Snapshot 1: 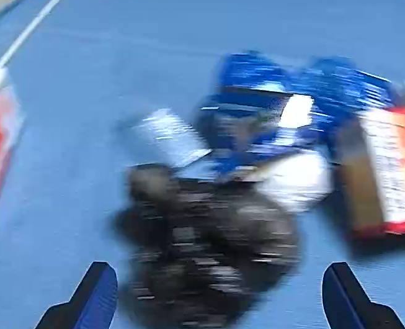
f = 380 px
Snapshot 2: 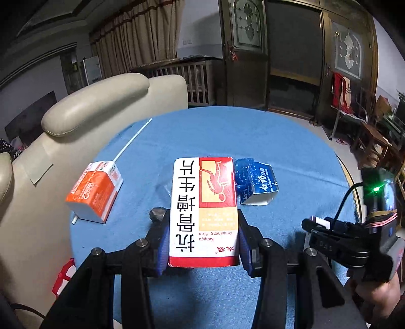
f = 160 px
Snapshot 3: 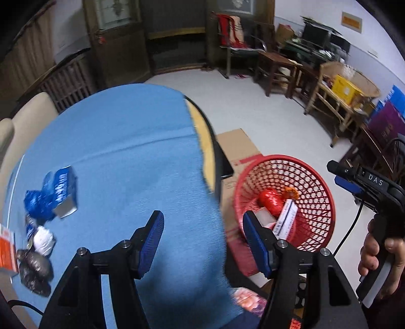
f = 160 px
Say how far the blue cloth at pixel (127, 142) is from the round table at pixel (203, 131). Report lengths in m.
0.160 meters
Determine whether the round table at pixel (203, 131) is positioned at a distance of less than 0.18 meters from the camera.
No
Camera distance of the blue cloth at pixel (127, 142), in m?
0.296 meters
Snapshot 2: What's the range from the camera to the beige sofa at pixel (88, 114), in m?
0.434 meters
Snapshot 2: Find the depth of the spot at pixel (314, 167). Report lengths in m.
0.349 meters
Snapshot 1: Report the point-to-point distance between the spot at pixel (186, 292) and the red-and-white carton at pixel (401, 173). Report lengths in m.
0.152 meters
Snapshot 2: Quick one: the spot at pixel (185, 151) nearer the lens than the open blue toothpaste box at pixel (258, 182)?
No
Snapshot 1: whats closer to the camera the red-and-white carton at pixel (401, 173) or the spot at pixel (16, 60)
The red-and-white carton at pixel (401, 173)
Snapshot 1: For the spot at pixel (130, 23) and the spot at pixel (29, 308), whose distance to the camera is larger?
The spot at pixel (130, 23)
